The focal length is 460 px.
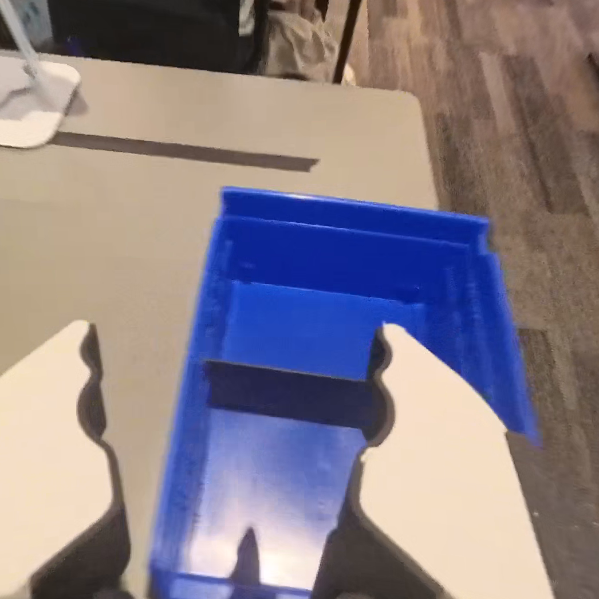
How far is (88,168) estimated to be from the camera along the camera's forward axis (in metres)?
0.511

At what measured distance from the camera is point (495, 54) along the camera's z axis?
237.2 centimetres

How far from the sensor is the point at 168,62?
1236mm

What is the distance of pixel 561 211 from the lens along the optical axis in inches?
70.39

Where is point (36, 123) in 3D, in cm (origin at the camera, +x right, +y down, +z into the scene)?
(-31.6, -20.4, 53.7)

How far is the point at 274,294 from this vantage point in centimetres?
44.6

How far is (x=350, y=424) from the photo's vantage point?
0.371 m

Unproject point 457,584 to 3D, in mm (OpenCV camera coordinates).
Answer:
(21, 39, 61)

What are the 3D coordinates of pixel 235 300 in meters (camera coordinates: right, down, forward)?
(-0.065, 0.005, 0.433)

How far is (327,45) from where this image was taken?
76.95 inches

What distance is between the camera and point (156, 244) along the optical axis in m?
0.462

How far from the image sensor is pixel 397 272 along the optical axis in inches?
17.22
